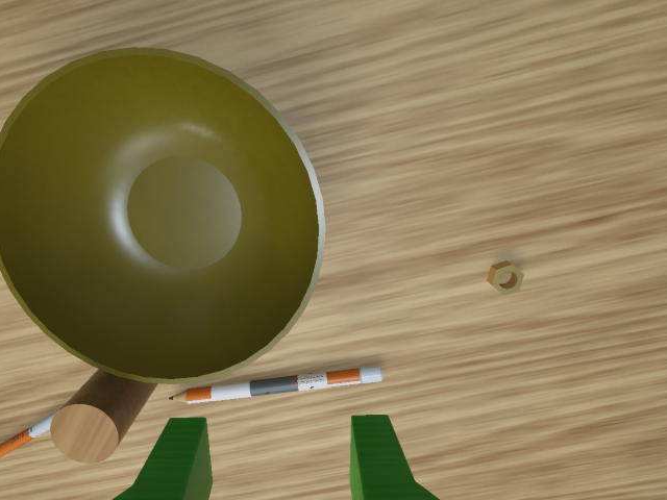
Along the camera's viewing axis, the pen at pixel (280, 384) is 26.9 cm out.
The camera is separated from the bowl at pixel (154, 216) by 24.6 cm.
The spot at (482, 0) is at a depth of 22.7 cm.
